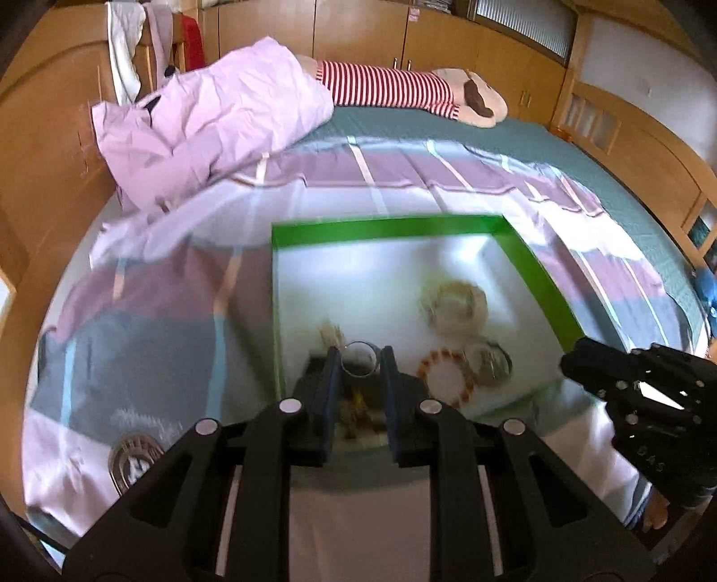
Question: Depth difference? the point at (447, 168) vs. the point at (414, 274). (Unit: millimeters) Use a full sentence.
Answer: The depth of the point at (447, 168) minus the depth of the point at (414, 274) comes out to 210mm.

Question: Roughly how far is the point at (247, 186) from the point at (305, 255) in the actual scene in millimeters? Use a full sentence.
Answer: As the crow flies, the point at (247, 186) to the point at (305, 255) is 218mm.

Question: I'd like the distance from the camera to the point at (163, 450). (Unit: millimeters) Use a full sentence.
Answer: The point at (163, 450) is at a depth of 165mm.

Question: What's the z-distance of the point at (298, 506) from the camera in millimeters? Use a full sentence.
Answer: The distance from the camera to the point at (298, 506) is 160mm.

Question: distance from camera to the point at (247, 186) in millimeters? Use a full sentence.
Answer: The depth of the point at (247, 186) is 409mm.

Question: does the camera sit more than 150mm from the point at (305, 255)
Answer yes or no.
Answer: Yes.

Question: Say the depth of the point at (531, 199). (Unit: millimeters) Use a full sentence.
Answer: The distance from the camera to the point at (531, 199) is 485mm.

